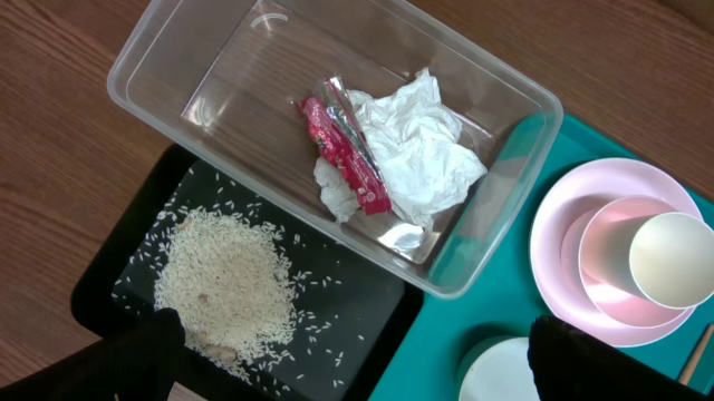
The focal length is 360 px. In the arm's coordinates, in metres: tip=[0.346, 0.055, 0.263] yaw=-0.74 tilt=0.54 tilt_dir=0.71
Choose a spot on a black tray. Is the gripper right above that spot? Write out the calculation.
Black tray: pixel (373, 293)
Spot straight below the gripper: (336, 256)
Error right in the picture ~ 0.037 m
Error up in the picture ~ -0.037 m
Picture right, in the arm's axes = (cos(yaw), sin(yaw)) = (cos(-0.74), sin(-0.74)) = (0.738, -0.674)
Picture up, in the arm's axes = (-sin(yaw), cos(yaw)) = (0.674, 0.738)
Move = error right * picture right + error up * picture up = 0.037 * (0.738, -0.674) + (-0.037) * (0.674, 0.738) = (0.002, -0.052) m
Goal = tip + move = (0.346, 0.055) + (0.002, -0.052) = (0.348, 0.003) m
Distance to move = sqrt(0.002**2 + (-0.052)**2) = 0.052 m
Lined up (within 0.02 m)? 0.052 >= 0.02, so no
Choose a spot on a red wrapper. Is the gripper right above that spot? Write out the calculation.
Red wrapper: pixel (340, 154)
Spot straight below the gripper: (336, 256)
Error right in the picture ~ 0.001 m
Error up in the picture ~ 0.093 m
Picture right, in the arm's axes = (cos(yaw), sin(yaw)) = (cos(-0.74), sin(-0.74)) = (0.738, -0.674)
Picture up, in the arm's axes = (-sin(yaw), cos(yaw)) = (0.674, 0.738)
Move = error right * picture right + error up * picture up = 0.001 * (0.738, -0.674) + 0.093 * (0.674, 0.738) = (0.063, 0.068) m
Goal = tip + move = (0.346, 0.055) + (0.063, 0.068) = (0.409, 0.123) m
Distance to move = sqrt(0.063**2 + 0.068**2) = 0.093 m
Lined up (within 0.02 m)? 0.093 >= 0.02, so no
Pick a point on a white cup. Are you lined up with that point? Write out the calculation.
White cup: pixel (653, 257)
Spot straight below the gripper: (336, 256)
Error right in the picture ~ 0.249 m
Error up in the picture ~ 0.006 m
Picture right, in the arm's axes = (cos(yaw), sin(yaw)) = (cos(-0.74), sin(-0.74)) = (0.738, -0.674)
Picture up, in the arm's axes = (-sin(yaw), cos(yaw)) = (0.674, 0.738)
Move = error right * picture right + error up * picture up = 0.249 * (0.738, -0.674) + 0.006 * (0.674, 0.738) = (0.188, -0.163) m
Goal = tip + move = (0.346, 0.055) + (0.188, -0.163) = (0.534, -0.108) m
Distance to move = sqrt(0.188**2 + (-0.163)**2) = 0.249 m
Lined up (within 0.02 m)? 0.249 >= 0.02, so no
